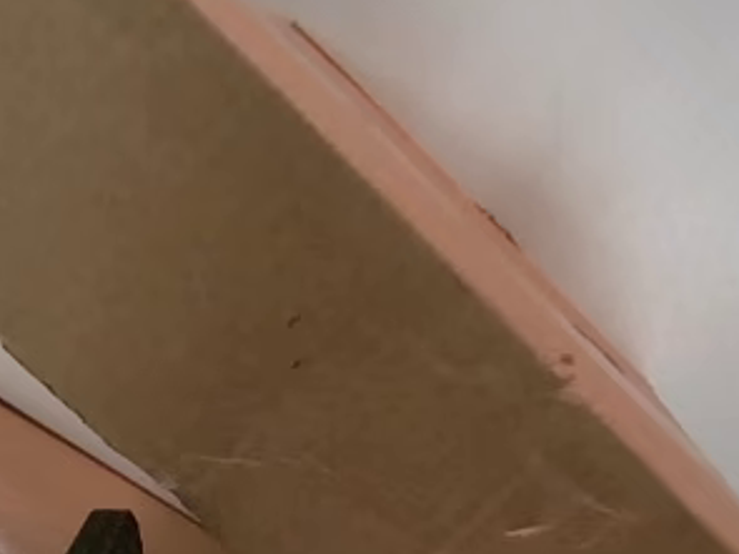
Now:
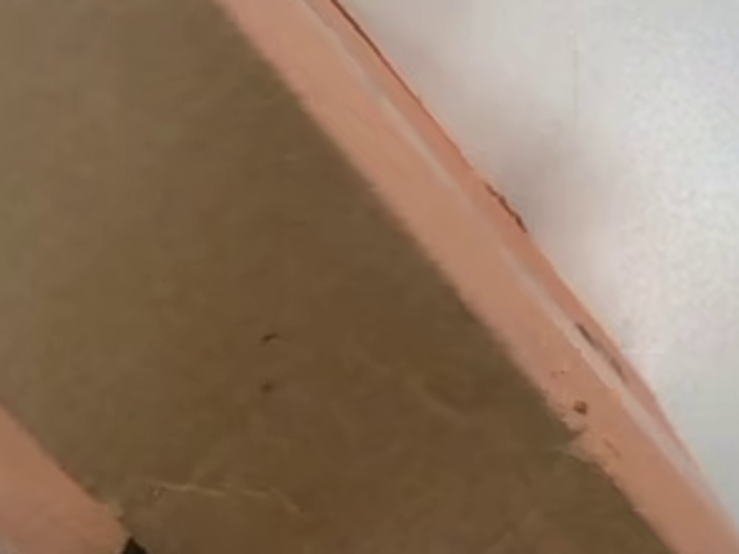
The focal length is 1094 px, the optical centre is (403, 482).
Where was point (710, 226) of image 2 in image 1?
[683, 252]
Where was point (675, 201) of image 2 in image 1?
[650, 229]
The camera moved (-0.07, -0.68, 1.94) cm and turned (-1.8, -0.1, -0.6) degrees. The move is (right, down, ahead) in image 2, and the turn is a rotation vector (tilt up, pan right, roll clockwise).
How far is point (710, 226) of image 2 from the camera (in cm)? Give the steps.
Same point in image 1: (683, 252)
Lens distortion: small
With the camera's turn undone = (683, 252) rotated by (1.8, 0.1, 0.6) degrees = (690, 219)
Shift in x = 690 - 710 = -20 px
Pixels from centre = 690 - 403 = 287 px
Depth = (focal length * move right - pixels from centre * move ahead) / shift = (1094 * (-0.07) - 287 * 1.94) / (-20) = (-76.58 - 556.78) / (-20) = -633.36 / (-20) = 31.7 cm
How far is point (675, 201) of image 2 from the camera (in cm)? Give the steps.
Same point in image 1: (650, 229)
Lens distortion: small
With the camera's turn undone = (650, 229) rotated by (1.8, 0.1, 0.6) degrees = (657, 195)
Shift in x = 657 - 675 = -18 px
Pixels from centre = 657 - 403 = 254 px
Depth = (focal length * move right - pixels from centre * move ahead) / shift = (1094 * (-0.07) - 254 * 1.94) / (-18) = (-76.58 - 492.76) / (-18) = -569.34 / (-18) = 31.6 cm
